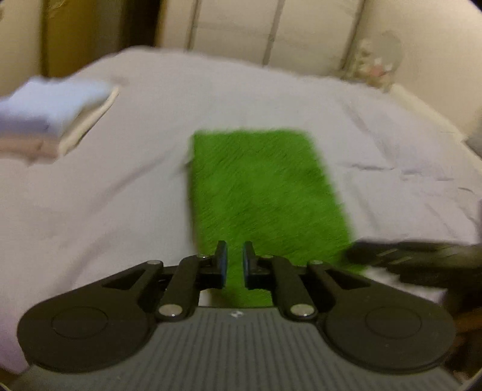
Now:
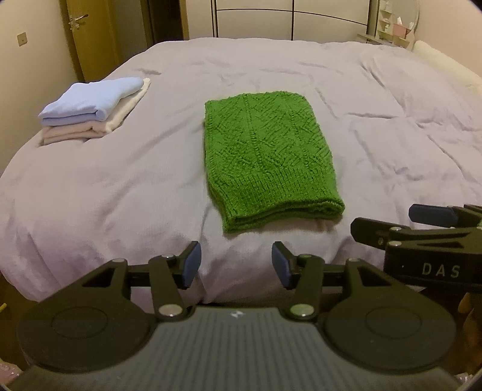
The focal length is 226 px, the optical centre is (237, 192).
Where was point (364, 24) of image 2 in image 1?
[340, 60]
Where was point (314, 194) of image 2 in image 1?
hidden
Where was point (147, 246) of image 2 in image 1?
hidden
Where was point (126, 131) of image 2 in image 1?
[84, 159]
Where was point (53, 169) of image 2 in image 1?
out of view
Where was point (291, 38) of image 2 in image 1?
[265, 65]
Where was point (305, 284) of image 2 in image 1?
on the gripper
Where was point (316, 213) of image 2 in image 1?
hidden
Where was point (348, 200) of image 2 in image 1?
hidden
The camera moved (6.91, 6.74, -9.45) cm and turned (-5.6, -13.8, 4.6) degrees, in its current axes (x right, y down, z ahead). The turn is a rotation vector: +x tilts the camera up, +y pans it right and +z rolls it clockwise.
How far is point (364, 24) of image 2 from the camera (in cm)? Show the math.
In image 1: (340, 60)
Lens distortion: too large to triangulate
Depth ≈ 161.1 cm
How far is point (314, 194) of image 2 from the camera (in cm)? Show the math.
In image 1: hidden, so can't triangulate
Depth ≈ 26.7 cm
